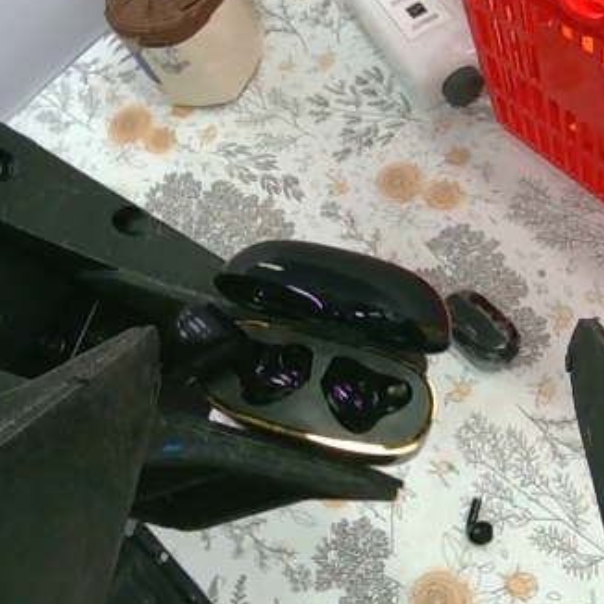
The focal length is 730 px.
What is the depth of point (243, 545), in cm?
52.2
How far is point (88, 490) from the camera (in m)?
0.11
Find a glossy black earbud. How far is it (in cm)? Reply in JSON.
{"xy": [360, 397], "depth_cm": 15.9}
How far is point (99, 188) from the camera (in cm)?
18.1
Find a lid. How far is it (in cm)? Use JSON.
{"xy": [347, 297], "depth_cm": 15.4}
